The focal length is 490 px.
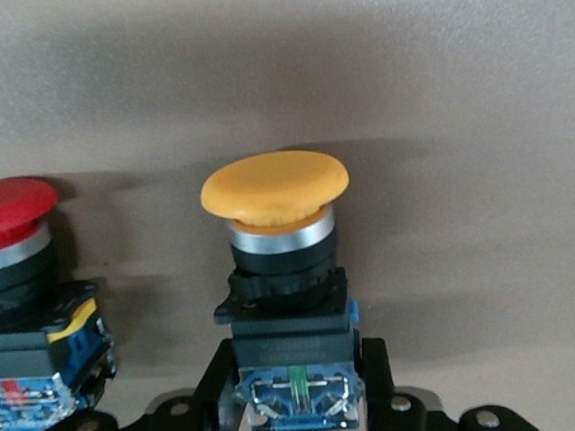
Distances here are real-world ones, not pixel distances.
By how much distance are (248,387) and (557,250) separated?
10.8 centimetres

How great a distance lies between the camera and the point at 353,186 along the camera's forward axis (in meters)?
0.156

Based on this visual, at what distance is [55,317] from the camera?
6.19 inches

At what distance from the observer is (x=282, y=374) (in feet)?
0.471

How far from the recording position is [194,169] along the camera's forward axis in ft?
0.522

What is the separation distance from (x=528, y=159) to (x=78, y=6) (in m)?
0.143

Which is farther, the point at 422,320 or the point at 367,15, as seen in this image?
the point at 422,320

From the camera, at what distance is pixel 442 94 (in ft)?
0.467

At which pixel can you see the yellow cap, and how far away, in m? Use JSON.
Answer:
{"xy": [274, 188], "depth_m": 0.132}

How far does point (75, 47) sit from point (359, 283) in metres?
0.116

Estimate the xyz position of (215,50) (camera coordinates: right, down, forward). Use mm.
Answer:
(-21, -49, 145)

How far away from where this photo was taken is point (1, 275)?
148 mm

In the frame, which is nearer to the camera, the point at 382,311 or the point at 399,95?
the point at 399,95

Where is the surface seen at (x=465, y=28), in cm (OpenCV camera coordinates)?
(5.1, -5.4, 13.5)

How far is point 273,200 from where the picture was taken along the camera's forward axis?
0.422ft

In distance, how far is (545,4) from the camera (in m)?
0.130

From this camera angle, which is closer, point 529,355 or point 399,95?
point 399,95

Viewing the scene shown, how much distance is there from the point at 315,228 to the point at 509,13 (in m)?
0.083
